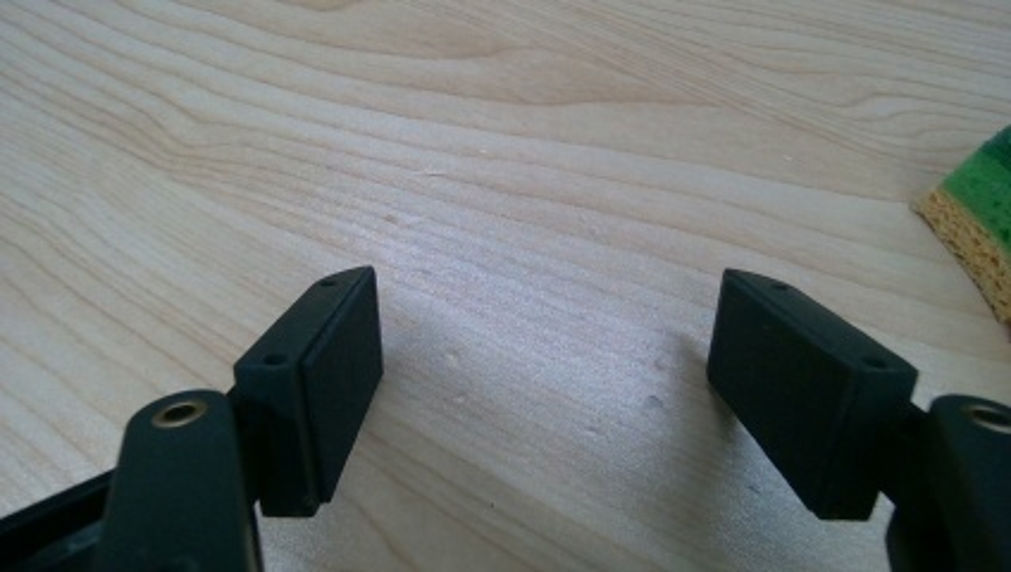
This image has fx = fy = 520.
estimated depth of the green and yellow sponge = 4.5in
